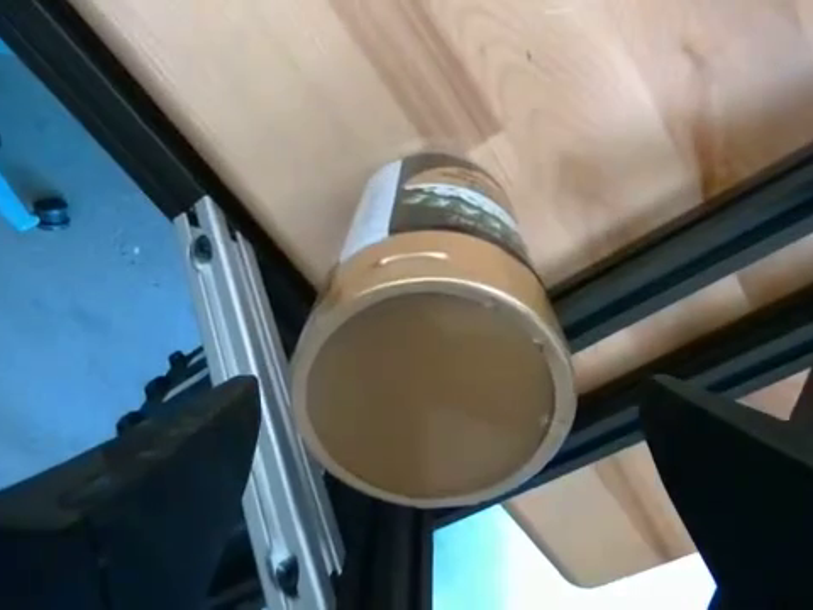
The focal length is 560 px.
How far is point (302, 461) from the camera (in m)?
0.174
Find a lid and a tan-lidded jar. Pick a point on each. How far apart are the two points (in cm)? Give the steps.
Lid: pixel (431, 426), depth ≈ 12.7 cm
Tan-lidded jar: pixel (434, 390), depth ≈ 12.2 cm
Offset across the image ≈ 0.9 cm
Depth offset = 12.7 - 12.2 = 0.5 cm
Distance = sqrt(offset across the image^2 + depth offset^2) = sqrt(0.9^2 + 0.5^2) = 1.0 cm
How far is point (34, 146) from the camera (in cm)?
92.7
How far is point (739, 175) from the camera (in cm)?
19.9
